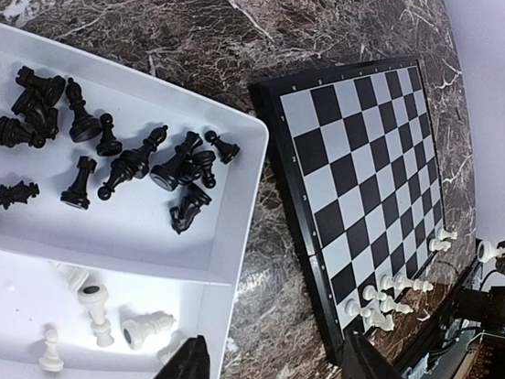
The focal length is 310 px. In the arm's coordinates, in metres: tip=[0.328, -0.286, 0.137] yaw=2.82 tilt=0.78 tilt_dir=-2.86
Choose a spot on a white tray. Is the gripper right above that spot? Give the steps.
White tray: at (124, 238)
Going straight down, the gripper lands at: (171, 282)
Error right in the picture ≈ -0.018 m
Error up in the picture ≈ 0.022 m
Picture right, in the arm's axes = (cos(yaw), sin(yaw)) = (cos(2.82), sin(2.82)) = (-0.949, 0.316)
Picture up, in the arm's axes = (-sin(yaw), cos(yaw)) = (-0.316, -0.949)
Move = error right × picture right + error up × picture up = -0.018 × (-0.949, 0.316) + 0.022 × (-0.316, -0.949) = (0.010, -0.027) m
Goal = tip + move = (0.328, -0.286) + (0.010, -0.027) = (0.338, -0.313) m
Distance to move = √(0.010² + (-0.027)²) = 0.029 m
Lined up (within 0.02 m)? 0.029 ≥ 0.02, so no
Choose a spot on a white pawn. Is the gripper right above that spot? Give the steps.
White pawn: at (91, 297)
Going straight down, the gripper lands at: (171, 282)
Error right in the picture ≈ -0.044 m
Error up in the picture ≈ -0.007 m
Picture right, in the arm's axes = (cos(yaw), sin(yaw)) = (cos(2.82), sin(2.82)) = (-0.949, 0.316)
Picture up, in the arm's axes = (-sin(yaw), cos(yaw)) = (-0.316, -0.949)
Move = error right × picture right + error up × picture up = -0.044 × (-0.949, 0.316) + (-0.007) × (-0.316, -0.949) = (0.044, -0.007) m
Goal = tip + move = (0.328, -0.286) + (0.044, -0.007) = (0.372, -0.293) m
Distance to move = √(0.044² + (-0.007)²) = 0.045 m
Lined up (within 0.02 m)? 0.045 ≥ 0.02, so no
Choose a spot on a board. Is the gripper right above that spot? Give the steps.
Board: at (354, 156)
Going straight down, the gripper lands at: (171, 282)
Error right in the picture ≈ 0.179 m
Error up in the picture ≈ 0.077 m
Picture right, in the arm's axes = (cos(yaw), sin(yaw)) = (cos(2.82), sin(2.82)) = (-0.949, 0.316)
Picture up, in the arm's axes = (-sin(yaw), cos(yaw)) = (-0.316, -0.949)
Move = error right × picture right + error up × picture up = 0.179 × (-0.949, 0.316) + 0.077 × (-0.316, -0.949) = (-0.194, -0.017) m
Goal = tip + move = (0.328, -0.286) + (-0.194, -0.017) = (0.134, -0.303) m
Distance to move = √((-0.194)² + (-0.017)²) = 0.195 m
Lined up (within 0.02 m)? 0.195 ≥ 0.02, so no
